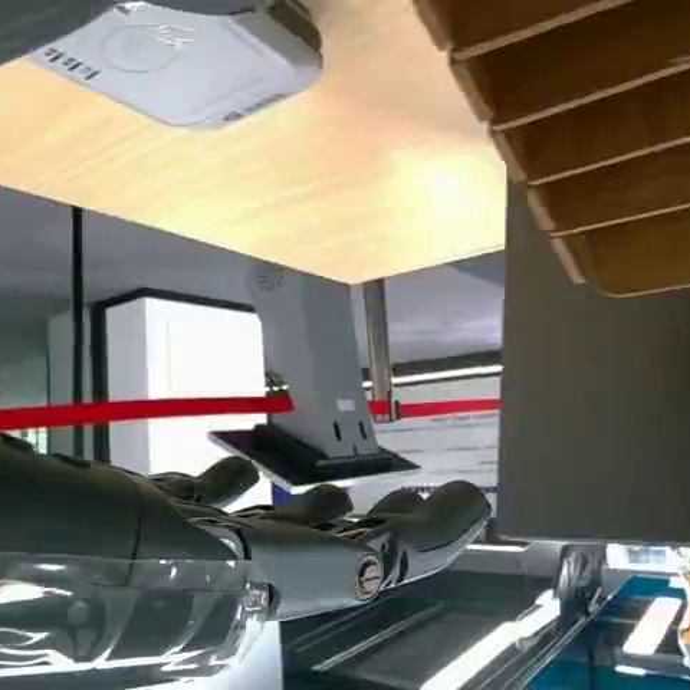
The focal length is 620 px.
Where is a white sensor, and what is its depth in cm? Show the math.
Pixel: (177, 59)
Endpoints: (33, 59), (318, 69)
Size in the image = √((318 - 33)² + (69 - 59)²) = 285 px
True size ≈ 11.6 cm
Distance = focal length · true size / size in the image = 620 · 11.6 / 285 = 25.2 cm
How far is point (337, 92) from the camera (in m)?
0.326
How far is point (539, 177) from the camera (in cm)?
19.0
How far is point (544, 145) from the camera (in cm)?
18.9
